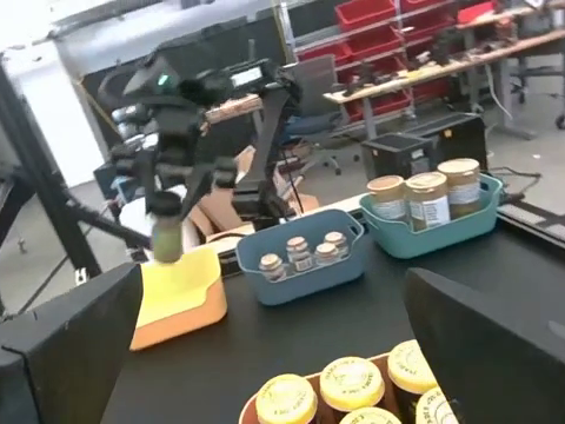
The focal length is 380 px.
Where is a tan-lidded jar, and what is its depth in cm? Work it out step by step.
Position in the image: (459, 170)
Edges: (456, 159), (471, 213)
Size in the image = sqrt((471 - 456)^2 + (213 - 159)^2) = 56 px
Actual size: about 9.1 cm
Distance from the camera = focal length * actual size / size in the image = 380 * 9.1 / 56 = 61.8 cm
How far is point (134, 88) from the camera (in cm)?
53.7
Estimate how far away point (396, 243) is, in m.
0.61
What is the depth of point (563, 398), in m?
0.06
